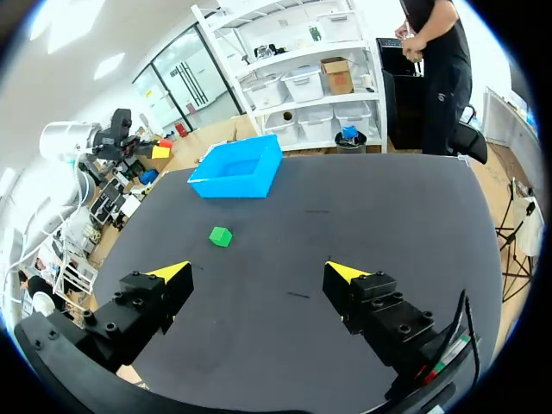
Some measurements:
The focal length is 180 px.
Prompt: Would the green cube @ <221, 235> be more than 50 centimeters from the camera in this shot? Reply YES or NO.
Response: NO

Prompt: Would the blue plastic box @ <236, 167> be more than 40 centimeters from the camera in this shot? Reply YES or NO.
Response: YES

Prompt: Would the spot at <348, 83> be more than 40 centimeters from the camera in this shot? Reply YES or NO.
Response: YES

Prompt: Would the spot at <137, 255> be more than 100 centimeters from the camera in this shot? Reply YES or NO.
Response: NO

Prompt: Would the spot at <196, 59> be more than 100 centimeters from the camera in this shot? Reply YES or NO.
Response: YES

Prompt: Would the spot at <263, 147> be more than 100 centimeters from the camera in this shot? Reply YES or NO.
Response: NO

